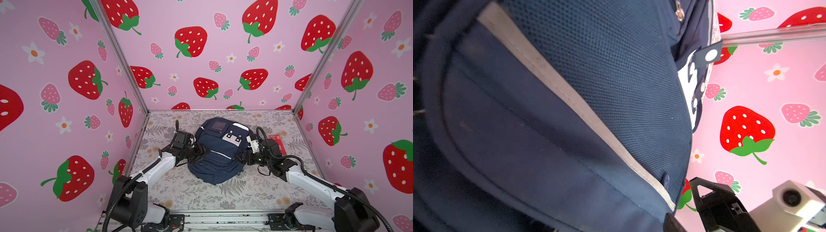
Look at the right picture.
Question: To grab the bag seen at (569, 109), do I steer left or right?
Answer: left

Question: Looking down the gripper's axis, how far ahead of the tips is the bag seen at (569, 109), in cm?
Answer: 1.2 cm

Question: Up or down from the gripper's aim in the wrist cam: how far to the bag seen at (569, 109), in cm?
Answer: 6.4 cm up

